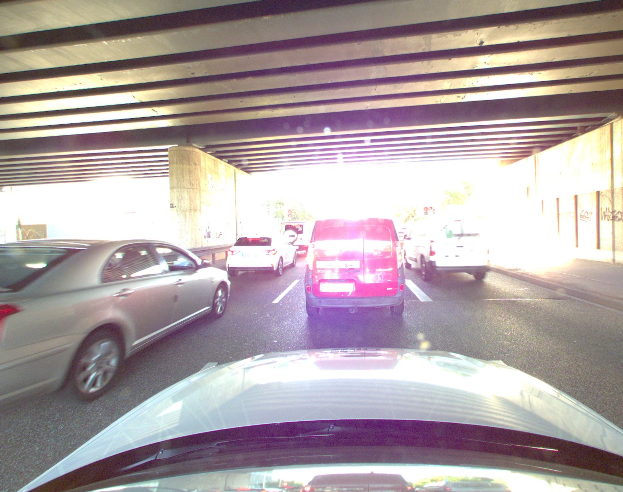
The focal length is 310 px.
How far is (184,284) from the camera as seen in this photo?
4.61 metres

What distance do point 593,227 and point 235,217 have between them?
52.1ft

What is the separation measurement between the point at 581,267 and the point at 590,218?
273 centimetres

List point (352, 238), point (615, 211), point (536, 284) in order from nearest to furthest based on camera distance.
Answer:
point (352, 238), point (536, 284), point (615, 211)

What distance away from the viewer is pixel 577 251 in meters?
10.7

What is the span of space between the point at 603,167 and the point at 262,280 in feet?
38.8

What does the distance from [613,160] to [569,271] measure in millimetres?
4271

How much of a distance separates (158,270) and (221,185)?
39.3 ft

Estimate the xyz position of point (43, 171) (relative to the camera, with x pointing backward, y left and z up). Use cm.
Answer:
(-1978, 1506, 427)

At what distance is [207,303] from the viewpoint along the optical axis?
536cm

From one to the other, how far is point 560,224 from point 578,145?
10.2ft

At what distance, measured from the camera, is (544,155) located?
12449 mm

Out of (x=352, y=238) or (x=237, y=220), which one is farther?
(x=237, y=220)

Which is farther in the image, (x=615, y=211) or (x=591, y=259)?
(x=591, y=259)

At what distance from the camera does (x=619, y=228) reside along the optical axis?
8.83 meters

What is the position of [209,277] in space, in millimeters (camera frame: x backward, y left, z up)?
(-5436, 1636, -490)

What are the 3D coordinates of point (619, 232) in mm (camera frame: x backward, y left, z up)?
(-8843, -9919, 408)

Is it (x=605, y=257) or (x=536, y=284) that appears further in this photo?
(x=605, y=257)

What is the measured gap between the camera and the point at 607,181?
9.13 meters

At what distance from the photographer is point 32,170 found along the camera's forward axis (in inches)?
788

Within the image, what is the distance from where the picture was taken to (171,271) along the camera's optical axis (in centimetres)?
476

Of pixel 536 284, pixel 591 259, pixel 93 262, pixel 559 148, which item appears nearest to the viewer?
pixel 93 262

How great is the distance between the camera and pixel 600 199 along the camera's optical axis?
9437 mm
